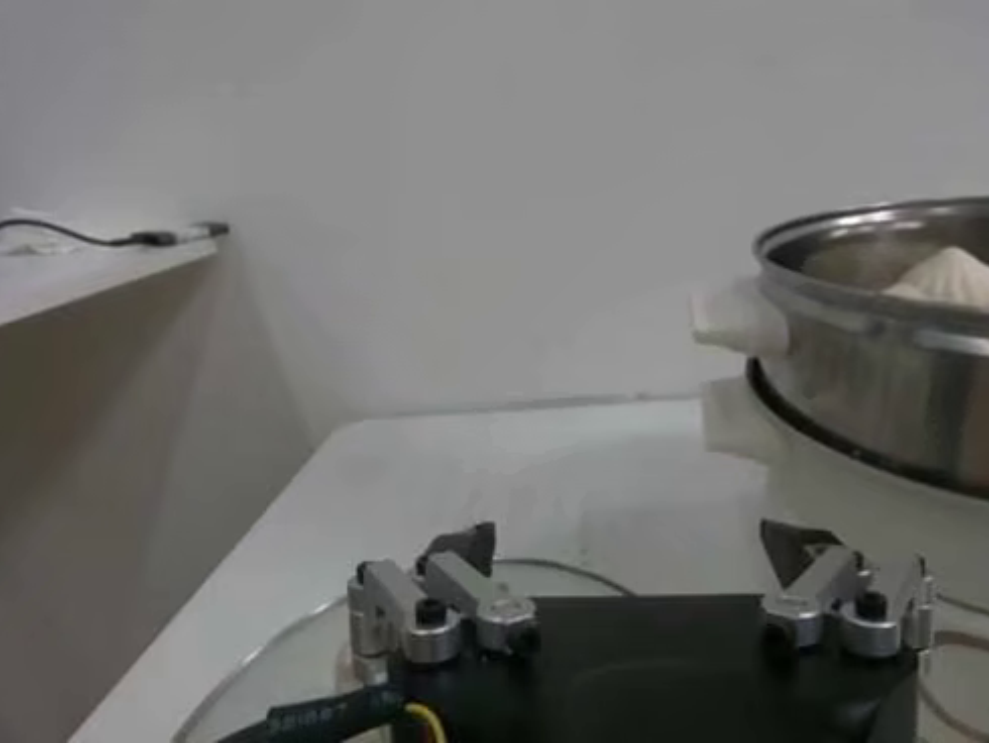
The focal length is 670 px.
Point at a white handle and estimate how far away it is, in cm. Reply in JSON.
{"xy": [739, 324], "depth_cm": 32.1}
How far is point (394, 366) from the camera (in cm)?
71.4
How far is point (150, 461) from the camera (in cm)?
75.8
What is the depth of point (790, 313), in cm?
30.7
